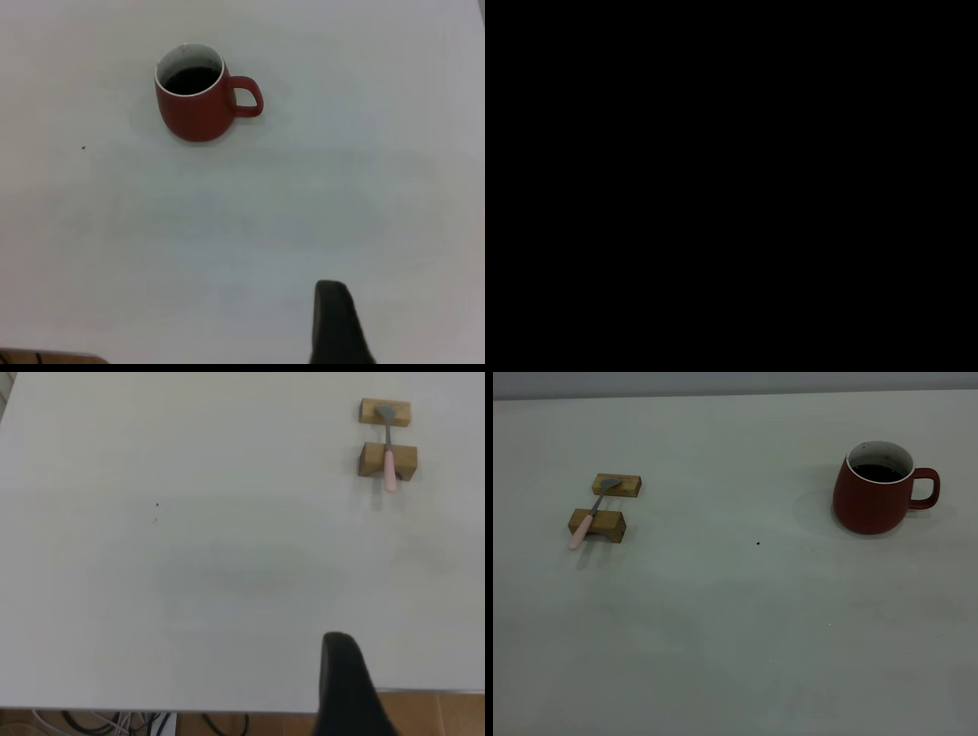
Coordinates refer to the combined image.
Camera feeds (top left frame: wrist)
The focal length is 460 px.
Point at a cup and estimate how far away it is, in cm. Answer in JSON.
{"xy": [198, 95], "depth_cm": 49.4}
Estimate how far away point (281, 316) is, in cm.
46.3
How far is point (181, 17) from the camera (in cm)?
67.7
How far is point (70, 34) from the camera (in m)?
0.669
